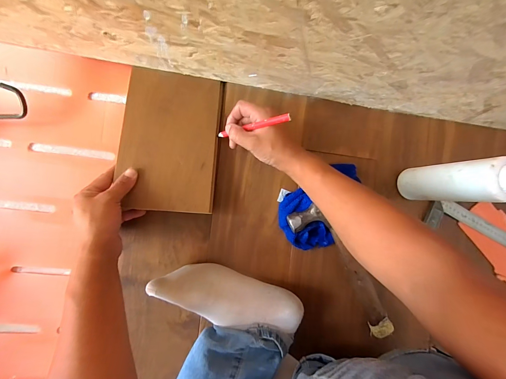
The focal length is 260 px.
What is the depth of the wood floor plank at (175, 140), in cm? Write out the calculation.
Opposite edges: (169, 72), (169, 211)
Actual span across the line of sight ~ 23.4 cm
Apparent span = 211 - 72 = 139 px
Depth = focal length * actual span / apparent span = 260 * 23.4 / 139 = 43.8 cm
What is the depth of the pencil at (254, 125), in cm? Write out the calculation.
Opposite edges: (217, 136), (290, 116)
Actual span across the line of sight ~ 11.8 cm
Apparent span = sqrt((290 - 217)**2 + (136 - 116)**2) = 76 px
Depth = focal length * actual span / apparent span = 260 * 11.8 / 76 = 40.4 cm
